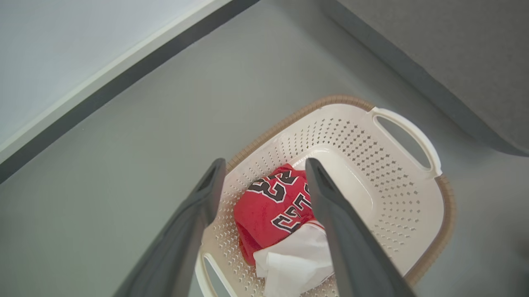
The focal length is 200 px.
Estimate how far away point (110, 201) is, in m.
0.397
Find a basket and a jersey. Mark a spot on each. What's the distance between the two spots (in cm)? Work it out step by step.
Basket: at (397, 192), depth ~ 31.5 cm
Jersey: at (272, 209), depth ~ 32.5 cm
Difference in the image plane ~ 20.2 cm
Depth difference = 32.5 - 31.5 = 1.0 cm
Distance = sqrt(difference in the image plane**2 + depth difference**2) = sqrt(20.2**2 + 1.0**2) = 20.2 cm
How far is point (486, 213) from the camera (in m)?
0.375
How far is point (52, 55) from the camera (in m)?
0.311
